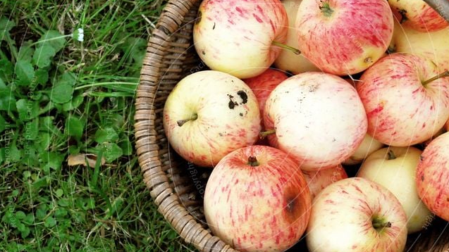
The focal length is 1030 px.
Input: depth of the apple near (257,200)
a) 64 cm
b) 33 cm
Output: a
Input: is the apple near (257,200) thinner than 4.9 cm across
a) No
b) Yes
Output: a
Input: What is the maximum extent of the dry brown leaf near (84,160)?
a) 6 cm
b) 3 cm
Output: b
